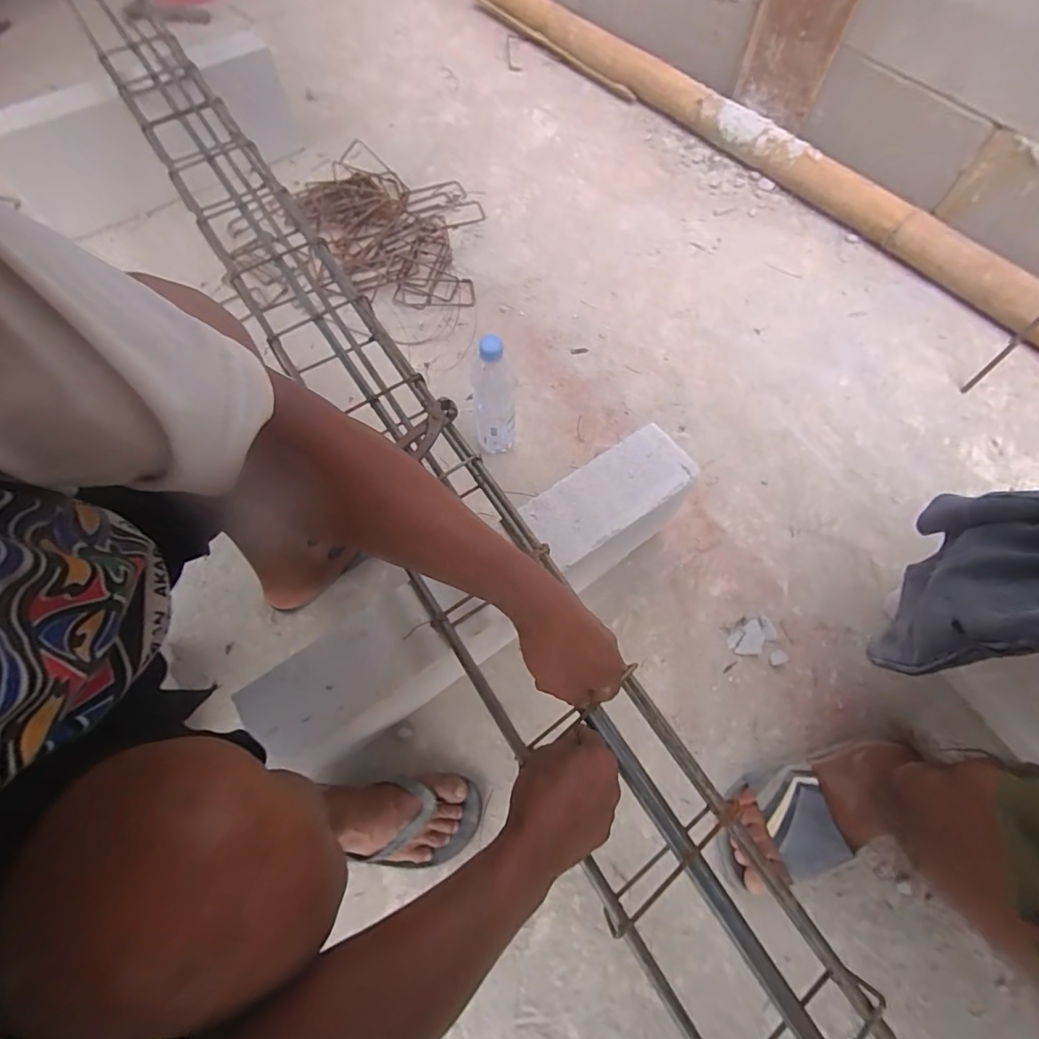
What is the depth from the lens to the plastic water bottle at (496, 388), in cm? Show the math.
Edge pixels: (490, 334), (495, 454)
Actual size across the line of sight ≈ 18.9 cm
Size in pixels = √((495 − 490)² + (454 − 334)²) = 120 px
Focal length ≈ 490 px
Distance = focal length × actual size ÷ size in pixels = 490 × 18.9 ÷ 120 = 77.2 cm
